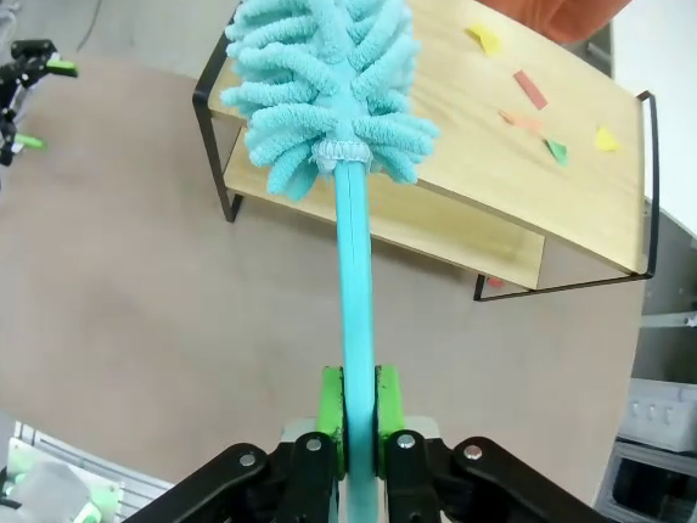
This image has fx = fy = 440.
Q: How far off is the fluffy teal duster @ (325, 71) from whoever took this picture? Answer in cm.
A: Roughly 11.5 centimetres.
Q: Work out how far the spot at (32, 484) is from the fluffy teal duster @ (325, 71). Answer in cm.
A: Roughly 79.0 centimetres.
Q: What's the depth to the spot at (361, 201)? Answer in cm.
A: Roughly 12.3 centimetres.
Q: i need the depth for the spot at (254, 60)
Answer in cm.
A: Roughly 12.0 centimetres.
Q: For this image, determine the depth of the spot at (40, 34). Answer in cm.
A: Roughly 139.4 centimetres.
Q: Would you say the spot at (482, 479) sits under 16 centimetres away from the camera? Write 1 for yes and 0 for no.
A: 1
